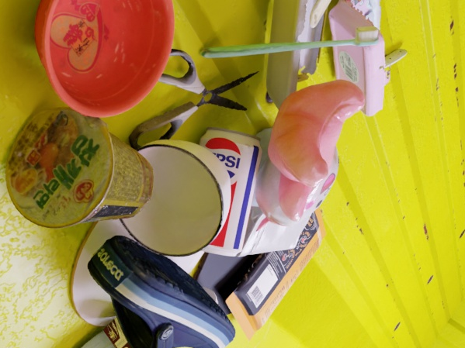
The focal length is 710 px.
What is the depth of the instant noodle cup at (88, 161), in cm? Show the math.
Edges: (5, 169), (152, 169)
True size ≈ 12.8 cm
Size in the image = 152 − 5 = 147 px
Distance from the camera = focal length × true size ÷ size in the image = 710 × 12.8 ÷ 147 = 61.8 cm
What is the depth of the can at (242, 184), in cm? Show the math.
Edges: (225, 129), (233, 256)
True size ≈ 14.0 cm
Size in the image = √((233 − 225)² + (256 − 129)²) = 127 px
Distance from the camera = focal length × true size ÷ size in the image = 710 × 14.0 ÷ 127 = 78.3 cm
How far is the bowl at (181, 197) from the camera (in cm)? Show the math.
Edges: (175, 140), (175, 256)
True size ≈ 11.6 cm
Size in the image = 256 − 140 = 116 px
Distance from the camera = focal length × true size ÷ size in the image = 710 × 11.6 ÷ 116 = 71.0 cm
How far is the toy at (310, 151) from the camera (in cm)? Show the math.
Edges: (337, 79), (275, 223)
True size ≈ 17.4 cm
Size in the image = √((337 − 275)² + (223 − 79)²) = 157 px
Distance from the camera = focal length × true size ÷ size in the image = 710 × 17.4 ÷ 157 = 78.7 cm
